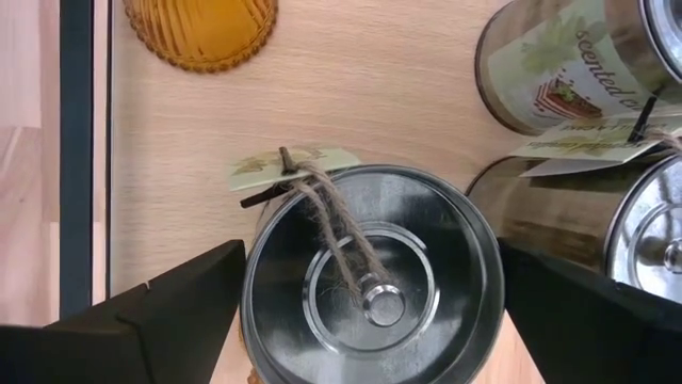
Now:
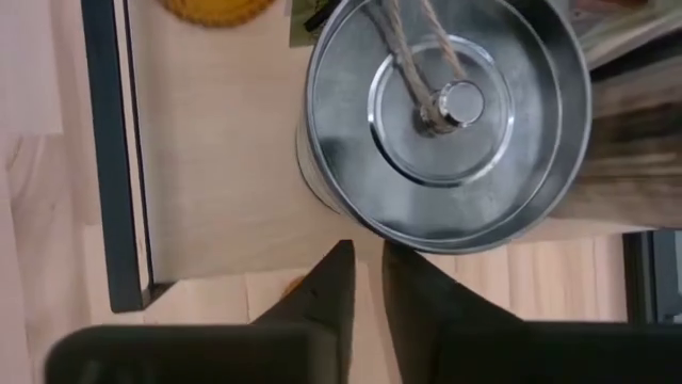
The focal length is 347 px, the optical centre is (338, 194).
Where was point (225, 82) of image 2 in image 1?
[200, 126]
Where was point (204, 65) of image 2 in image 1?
[181, 107]
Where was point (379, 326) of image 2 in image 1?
hidden
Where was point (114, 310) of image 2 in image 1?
hidden
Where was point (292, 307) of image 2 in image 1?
on the gripper
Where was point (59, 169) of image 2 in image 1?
[32, 162]
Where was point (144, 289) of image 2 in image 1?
hidden
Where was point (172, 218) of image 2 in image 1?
[134, 251]
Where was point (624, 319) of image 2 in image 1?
hidden
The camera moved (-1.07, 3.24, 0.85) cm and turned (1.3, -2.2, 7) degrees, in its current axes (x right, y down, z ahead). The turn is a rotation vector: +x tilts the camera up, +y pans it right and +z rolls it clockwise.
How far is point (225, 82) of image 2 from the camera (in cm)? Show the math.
Same point in image 1: (200, 126)
Lens distortion: small
Corrected for the turn = (200, 126) rotated by (-1.3, 2.2, -7) degrees = (209, 151)
Parallax in y = 151 − 82 = 69 px
Pixels from centre = 151 − 194 = -43 px
Depth = (focal length × move down − pixels from centre × move ahead) / parallax = (347 × 3.24 − (-43) × 0.85) / 69 = (1124.28 − (-36.55)) / 69 = 1160.83 / 69 = 16.8 cm
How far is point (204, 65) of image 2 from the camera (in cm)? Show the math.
Same point in image 1: (181, 107)
Lens distortion: small
Corrected for the turn = (181, 107) rotated by (-1.3, 2.2, -7) degrees = (189, 135)
Parallax in y = 135 − 65 = 70 px
Pixels from centre = 135 − 194 = -59 px
Depth = (focal length × move down − pixels from centre × move ahead) / parallax = (347 × 3.24 − (-59) × 0.85) / 70 = (1124.28 − (-50.15)) / 70 = 1174.43 / 70 = 16.8 cm
